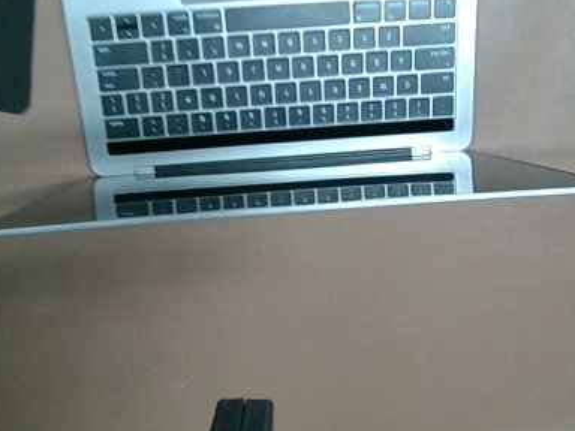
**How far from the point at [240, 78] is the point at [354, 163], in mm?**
It comes to 110 millimetres.

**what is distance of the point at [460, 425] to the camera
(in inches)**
Roughly 22.2 inches from the viewpoint.

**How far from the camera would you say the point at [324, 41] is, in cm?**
The camera is 43.4 centimetres from the point at [324, 41].

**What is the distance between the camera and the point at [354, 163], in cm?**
The camera is 45.7 centimetres from the point at [354, 163].

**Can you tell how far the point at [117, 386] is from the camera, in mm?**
Depth: 523 millimetres.

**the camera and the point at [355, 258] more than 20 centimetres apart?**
yes

